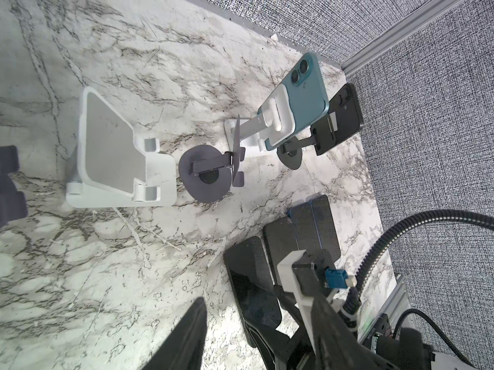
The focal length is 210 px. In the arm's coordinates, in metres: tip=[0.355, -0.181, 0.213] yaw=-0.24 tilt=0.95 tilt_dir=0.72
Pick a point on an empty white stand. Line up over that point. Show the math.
Empty white stand: at (114, 153)
Where the gripper would land: (148, 274)
Offset right in the image ≈ -0.057 m
Offset up in the image ≈ 0.095 m
Image right, in the arm's axes = (cos(yaw), sin(yaw)) = (cos(-0.24), sin(-0.24)) = (0.971, -0.238)
Image up, in the arm's axes = (-sin(yaw), cos(yaw)) = (0.238, 0.971)
Move = offset right × image right + offset up × image up = -0.057 × (0.971, -0.238) + 0.095 × (0.238, 0.971) = (-0.033, 0.106) m
New position = tip + move = (0.355, -0.181) + (-0.033, 0.106) = (0.322, -0.075) m
Length of the move = √((-0.033)² + 0.106²) = 0.111 m
Lined up before the move (within 0.02 m)? 0.111 ≥ 0.02, so no
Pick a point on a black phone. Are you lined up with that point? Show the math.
Black phone: at (343, 115)
Where the gripper would land: (148, 274)
Offset right in the image ≈ 0.228 m
Offset up in the image ≈ 0.221 m
Image right, in the arm's axes = (cos(yaw), sin(yaw)) = (cos(-0.24), sin(-0.24)) = (0.971, -0.238)
Image up, in the arm's axes = (-sin(yaw), cos(yaw)) = (0.238, 0.971)
Move = offset right × image right + offset up × image up = 0.228 × (0.971, -0.238) + 0.221 × (0.238, 0.971) = (0.274, 0.160) m
New position = tip + move = (0.355, -0.181) + (0.274, 0.160) = (0.629, -0.021) m
Length of the move = √(0.274² + 0.160²) = 0.317 m
Lined up (within 0.02 m)? 0.317 ≥ 0.02, so no
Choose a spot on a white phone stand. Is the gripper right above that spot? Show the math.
White phone stand: at (251, 131)
Where the gripper would land: (148, 274)
Offset right in the image ≈ 0.109 m
Offset up in the image ≈ 0.190 m
Image right, in the arm's axes = (cos(yaw), sin(yaw)) = (cos(-0.24), sin(-0.24)) = (0.971, -0.238)
Image up, in the arm's axes = (-sin(yaw), cos(yaw)) = (0.238, 0.971)
Move = offset right × image right + offset up × image up = 0.109 × (0.971, -0.238) + 0.190 × (0.238, 0.971) = (0.151, 0.159) m
New position = tip + move = (0.355, -0.181) + (0.151, 0.159) = (0.506, -0.022) m
Length of the move = √(0.151² + 0.159²) = 0.219 m
Lined up (within 0.02 m)? 0.219 ≥ 0.02, so no
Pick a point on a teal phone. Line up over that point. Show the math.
Teal phone: at (303, 96)
Where the gripper would land: (148, 274)
Offset right in the image ≈ 0.119 m
Offset up in the image ≈ 0.197 m
Image right, in the arm's axes = (cos(yaw), sin(yaw)) = (cos(-0.24), sin(-0.24)) = (0.971, -0.238)
Image up, in the arm's axes = (-sin(yaw), cos(yaw)) = (0.238, 0.971)
Move = offset right × image right + offset up × image up = 0.119 × (0.971, -0.238) + 0.197 × (0.238, 0.971) = (0.162, 0.163) m
New position = tip + move = (0.355, -0.181) + (0.162, 0.163) = (0.517, -0.018) m
Length of the move = √(0.162² + 0.163²) = 0.230 m
Lined up before the move (within 0.02 m)? 0.230 ≥ 0.02, so no
